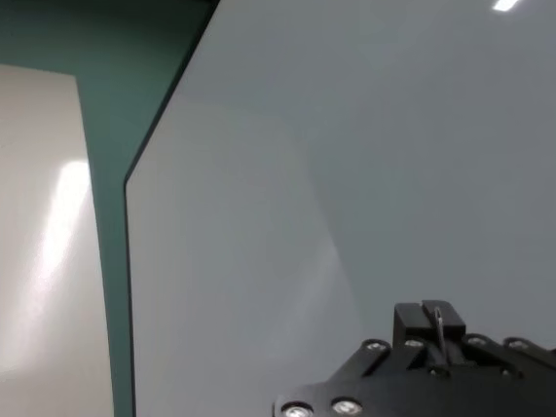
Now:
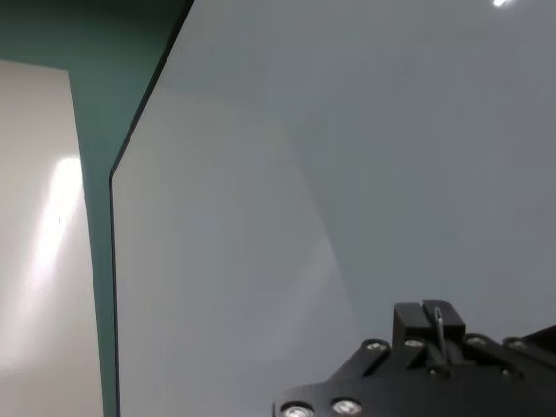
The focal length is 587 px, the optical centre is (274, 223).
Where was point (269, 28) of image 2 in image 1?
[294, 42]
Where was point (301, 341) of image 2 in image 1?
[329, 344]
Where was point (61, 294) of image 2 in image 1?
[70, 297]
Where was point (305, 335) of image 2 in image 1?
[333, 339]
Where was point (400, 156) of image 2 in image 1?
[431, 168]
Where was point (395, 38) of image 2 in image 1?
[426, 56]
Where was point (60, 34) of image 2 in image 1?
[67, 39]
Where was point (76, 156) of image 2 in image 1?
[83, 160]
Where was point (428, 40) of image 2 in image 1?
[460, 59]
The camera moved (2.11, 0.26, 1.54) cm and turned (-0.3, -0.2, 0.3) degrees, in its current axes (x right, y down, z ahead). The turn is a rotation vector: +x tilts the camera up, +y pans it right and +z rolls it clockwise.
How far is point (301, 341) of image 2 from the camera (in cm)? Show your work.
Same point in image 1: (329, 344)
Lens distortion: small
Without the rotation = (329, 344) rotated by (0.3, 0.2, -0.3) degrees = (332, 341)
Shift in x = 332 - 301 = 31 px
Pixels from centre = 332 - 274 = 58 px
Depth = (focal length * move right - pixels from centre * move ahead) / shift = (587 * 2.11 - 58 * 1.54) / 31 = (1238.57 - 89.32) / 31 = 1149.25 / 31 = 37.1 cm
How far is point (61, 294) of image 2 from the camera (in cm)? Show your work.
Same point in image 1: (70, 297)
Lens distortion: small
Without the rotation = (70, 297) rotated by (0.3, 0.2, -0.3) degrees = (73, 295)
Shift in x = 73 - 61 = 12 px
Pixels from centre = 73 - 274 = -201 px
Depth = (focal length * move right - pixels from centre * move ahead) / shift = (587 * 2.11 - (-201) * 1.54) / 12 = (1238.57 - (-309.54)) / 12 = 1548.11 / 12 = 129.0 cm
